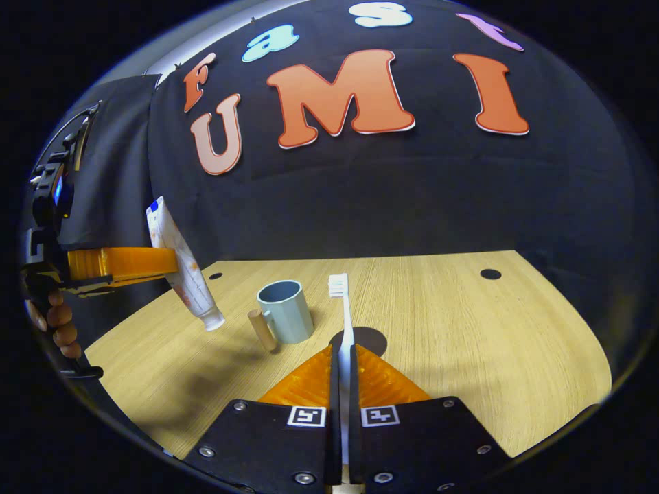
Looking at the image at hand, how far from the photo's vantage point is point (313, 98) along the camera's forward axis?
430 millimetres

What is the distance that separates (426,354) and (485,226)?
39.2 cm

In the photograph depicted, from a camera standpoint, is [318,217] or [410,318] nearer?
[410,318]

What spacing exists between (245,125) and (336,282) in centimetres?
63.3

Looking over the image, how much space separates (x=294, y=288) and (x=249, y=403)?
29.0cm

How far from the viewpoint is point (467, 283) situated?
0.381 m

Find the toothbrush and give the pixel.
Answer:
[348, 337]

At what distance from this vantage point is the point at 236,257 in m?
0.820

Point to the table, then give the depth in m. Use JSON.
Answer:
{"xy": [482, 343], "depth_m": 0.227}

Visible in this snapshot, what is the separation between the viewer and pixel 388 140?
433mm

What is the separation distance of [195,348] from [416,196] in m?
0.601

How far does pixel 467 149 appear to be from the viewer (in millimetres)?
371

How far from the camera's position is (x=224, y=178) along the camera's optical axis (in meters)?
0.658

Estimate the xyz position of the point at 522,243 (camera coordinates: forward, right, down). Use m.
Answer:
(0.409, 0.504, -0.017)

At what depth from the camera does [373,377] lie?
9.6 centimetres

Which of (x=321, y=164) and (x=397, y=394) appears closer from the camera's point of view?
(x=397, y=394)

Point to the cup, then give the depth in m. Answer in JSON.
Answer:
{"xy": [285, 312], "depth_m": 0.300}

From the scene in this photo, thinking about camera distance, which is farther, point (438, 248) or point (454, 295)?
point (438, 248)

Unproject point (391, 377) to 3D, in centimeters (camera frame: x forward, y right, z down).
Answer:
(9.2, 3.2, 7.7)

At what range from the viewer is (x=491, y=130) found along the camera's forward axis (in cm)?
31.8
